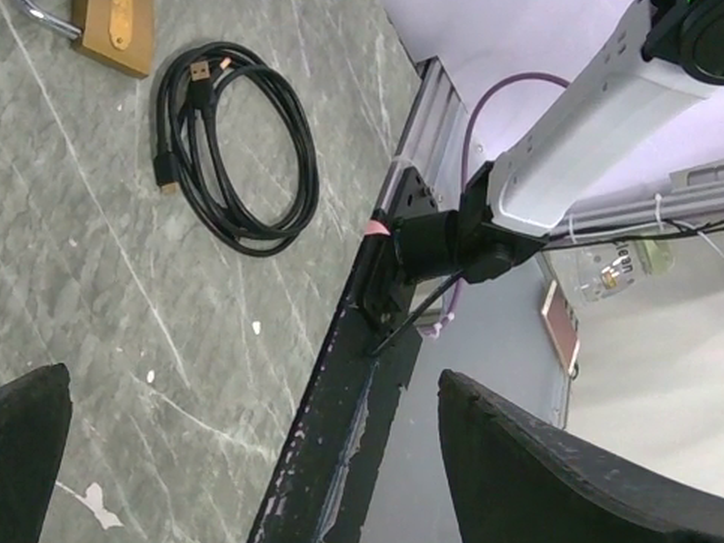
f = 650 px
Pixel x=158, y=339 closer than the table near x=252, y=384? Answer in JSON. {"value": true}
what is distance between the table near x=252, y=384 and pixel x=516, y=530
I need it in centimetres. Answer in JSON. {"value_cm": 38.3}
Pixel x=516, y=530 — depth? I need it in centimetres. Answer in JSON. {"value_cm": 10.2}
